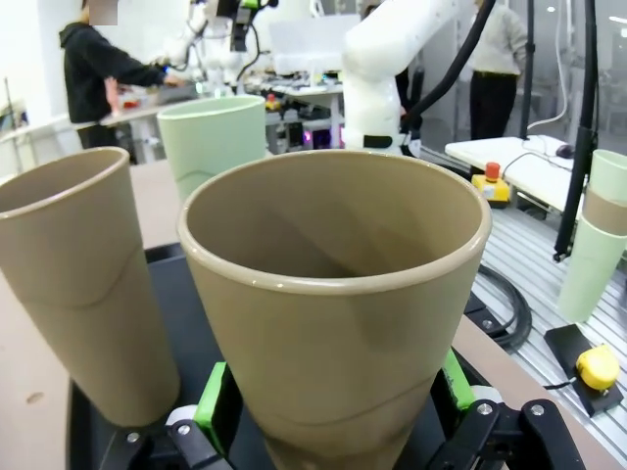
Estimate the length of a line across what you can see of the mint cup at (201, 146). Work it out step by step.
Actual size ~ 7.8 cm
Edge pixels: (166, 156), (265, 130)
Size in pixels = sqrt((265 - 166)**2 + (156 - 130)**2) = 102 px
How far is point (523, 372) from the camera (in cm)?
21.4
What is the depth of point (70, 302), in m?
0.13
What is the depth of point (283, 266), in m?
0.13
